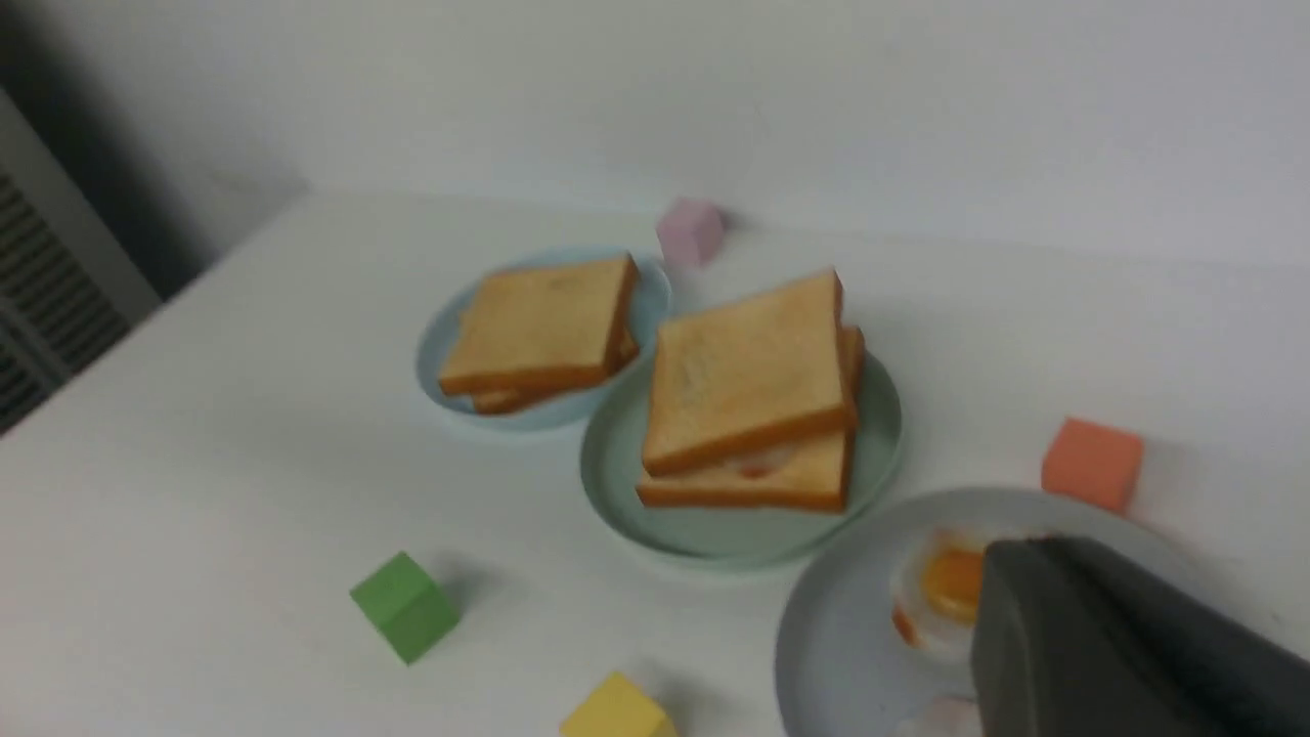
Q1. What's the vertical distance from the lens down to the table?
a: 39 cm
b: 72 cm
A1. a

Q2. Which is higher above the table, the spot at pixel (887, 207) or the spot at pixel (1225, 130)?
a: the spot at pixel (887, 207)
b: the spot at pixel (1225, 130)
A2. b

